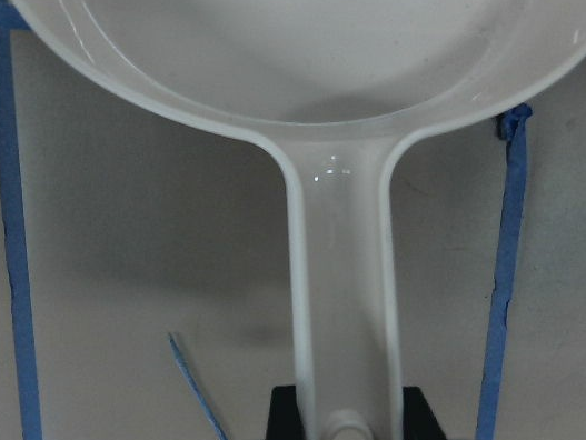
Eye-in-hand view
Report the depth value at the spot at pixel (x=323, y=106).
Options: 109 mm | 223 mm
223 mm
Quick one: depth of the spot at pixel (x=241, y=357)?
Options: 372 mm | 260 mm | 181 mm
260 mm
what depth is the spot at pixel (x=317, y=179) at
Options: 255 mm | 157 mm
157 mm
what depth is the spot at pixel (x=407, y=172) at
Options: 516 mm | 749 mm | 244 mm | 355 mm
244 mm
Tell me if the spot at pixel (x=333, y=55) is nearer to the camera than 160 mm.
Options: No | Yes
No
